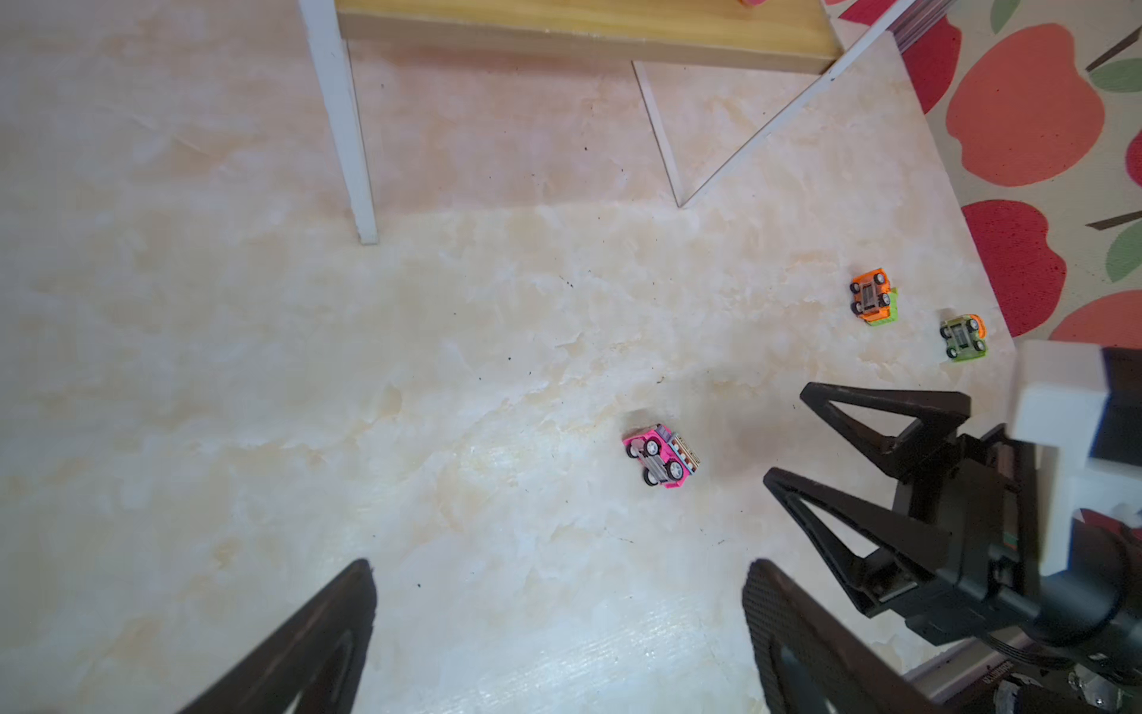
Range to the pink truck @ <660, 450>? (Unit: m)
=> about 0.295 m
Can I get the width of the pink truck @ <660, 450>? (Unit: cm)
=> about 3.6 cm
